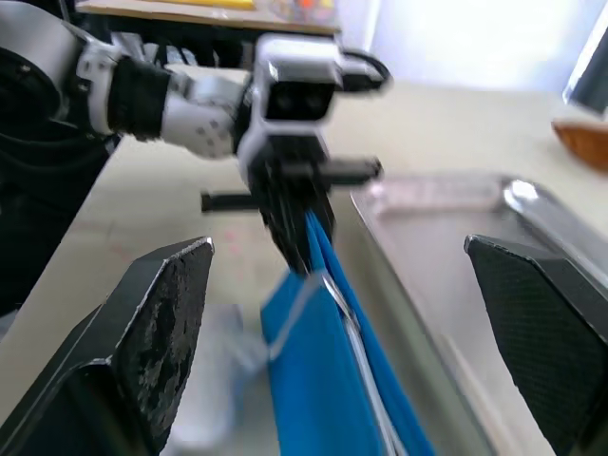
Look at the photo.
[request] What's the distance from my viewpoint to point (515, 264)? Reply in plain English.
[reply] Point (515, 264) lies at roughly 3.1 in from the camera.
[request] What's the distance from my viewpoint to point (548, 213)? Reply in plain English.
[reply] Point (548, 213) lies at roughly 14.6 in from the camera.
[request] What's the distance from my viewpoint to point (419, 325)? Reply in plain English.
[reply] Point (419, 325) lies at roughly 9.6 in from the camera.
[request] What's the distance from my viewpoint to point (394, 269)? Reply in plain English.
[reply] Point (394, 269) lies at roughly 10.5 in from the camera.
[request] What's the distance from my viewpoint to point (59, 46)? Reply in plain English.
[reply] Point (59, 46) lies at roughly 10.2 in from the camera.
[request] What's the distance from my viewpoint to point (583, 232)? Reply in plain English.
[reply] Point (583, 232) lies at roughly 13.7 in from the camera.
